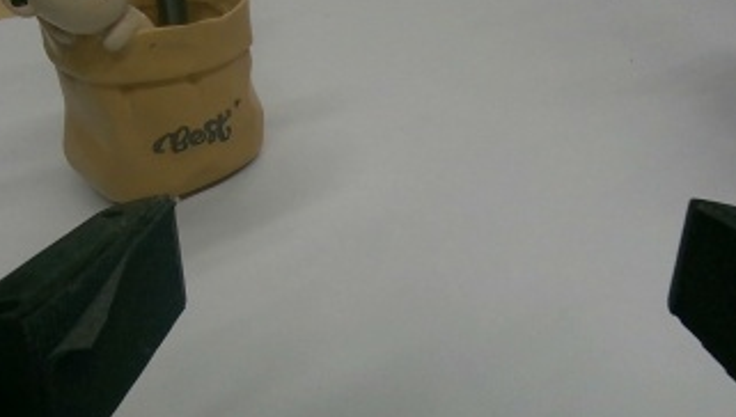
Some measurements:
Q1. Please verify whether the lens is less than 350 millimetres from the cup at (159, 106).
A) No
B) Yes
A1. B) Yes

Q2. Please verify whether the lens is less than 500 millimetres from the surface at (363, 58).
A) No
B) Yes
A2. B) Yes

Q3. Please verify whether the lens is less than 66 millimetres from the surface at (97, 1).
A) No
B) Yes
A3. A) No

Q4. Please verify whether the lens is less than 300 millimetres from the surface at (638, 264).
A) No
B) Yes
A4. B) Yes

